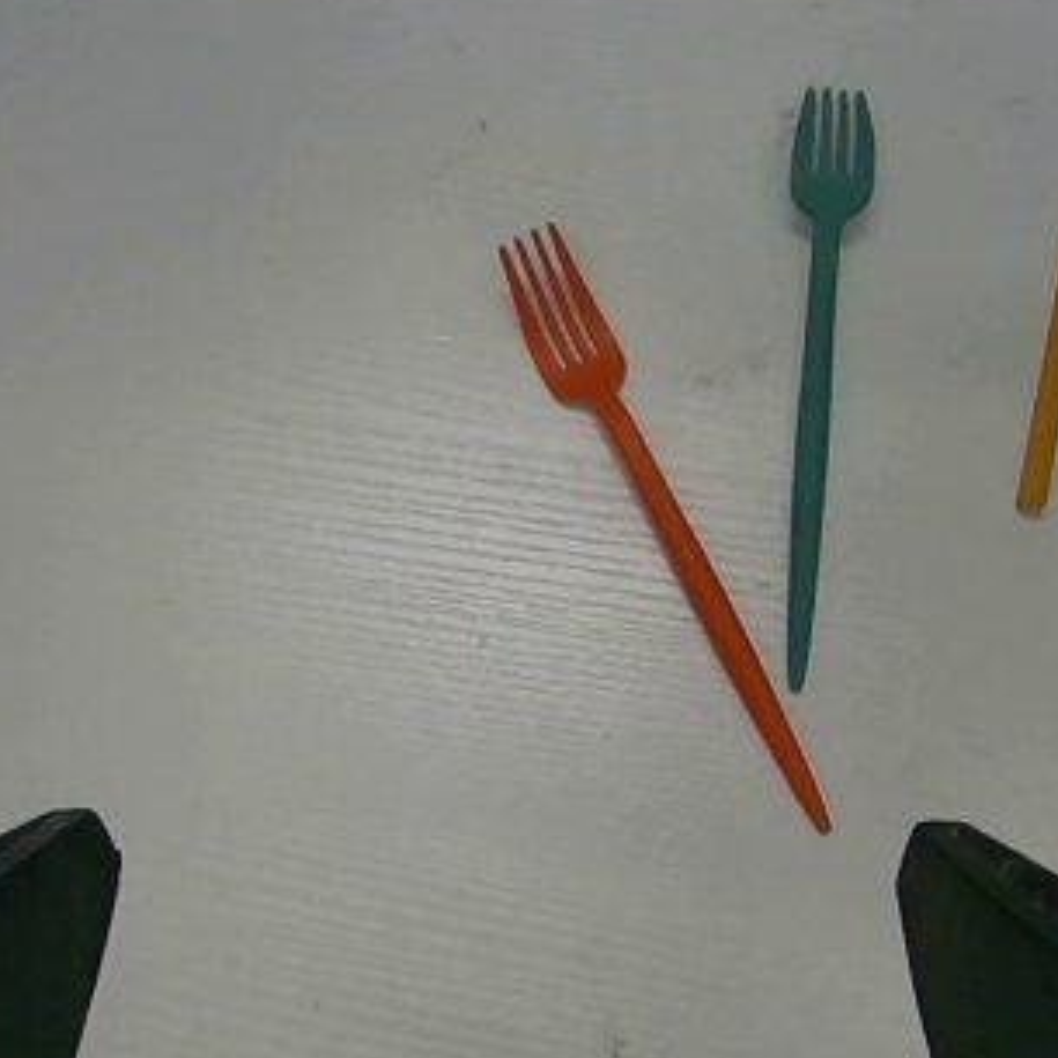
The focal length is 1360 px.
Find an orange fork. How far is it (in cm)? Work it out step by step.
Location: (581, 359)
Edges: (516, 241), (829, 829)
Size in the image = √((829 − 516)² + (829 − 241)²) = 666 px
True size ≈ 18.0 cm
Depth = focal length × true size ÷ size in the image = 1360 × 18.0 ÷ 666 = 36.8 cm
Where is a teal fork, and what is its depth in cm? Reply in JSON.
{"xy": [834, 147], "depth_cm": 37.4}
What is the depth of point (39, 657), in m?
0.358
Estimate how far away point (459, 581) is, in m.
0.359
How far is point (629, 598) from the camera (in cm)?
35.7
